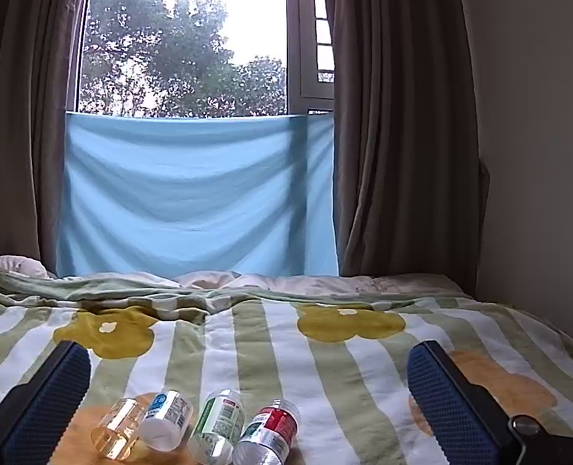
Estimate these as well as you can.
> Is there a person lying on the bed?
No, there is nobody on the bed.
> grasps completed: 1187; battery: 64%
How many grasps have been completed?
1187 grasps have been completed.
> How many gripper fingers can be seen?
Two gripper fingers can be seen.
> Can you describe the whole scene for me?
A bed with a striped, patterned cover fills the lower part of the view, with a few small containers lying on it between two dark gripper fingers. Behind it is a tall window with dark curtains and a light blue cloth hung across its lower part. Trees can be seen outside through the upper panes.
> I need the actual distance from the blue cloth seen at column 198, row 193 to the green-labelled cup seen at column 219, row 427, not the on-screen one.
about 104.0 centimetres
